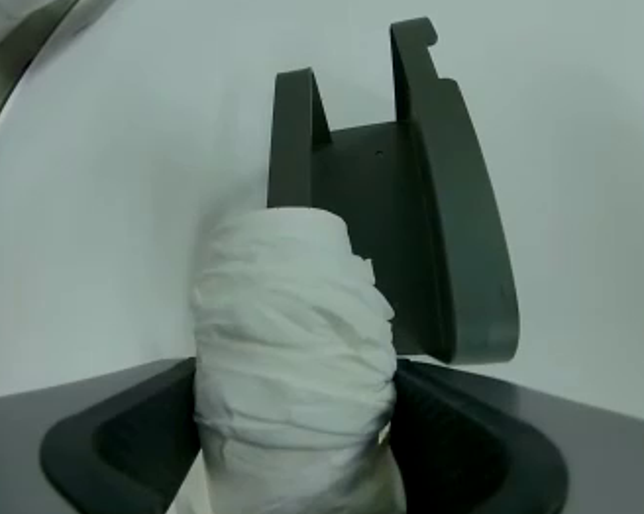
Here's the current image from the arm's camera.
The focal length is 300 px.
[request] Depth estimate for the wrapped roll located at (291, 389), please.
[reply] Maybe 7.3 centimeters.
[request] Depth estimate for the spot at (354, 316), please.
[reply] Maybe 8.1 centimeters.
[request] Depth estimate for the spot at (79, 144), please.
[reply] Maybe 32.9 centimeters.
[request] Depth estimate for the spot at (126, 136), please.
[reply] Maybe 30.2 centimeters.
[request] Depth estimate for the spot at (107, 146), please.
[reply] Maybe 30.8 centimeters.
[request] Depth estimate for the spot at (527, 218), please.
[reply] Maybe 17.8 centimeters.
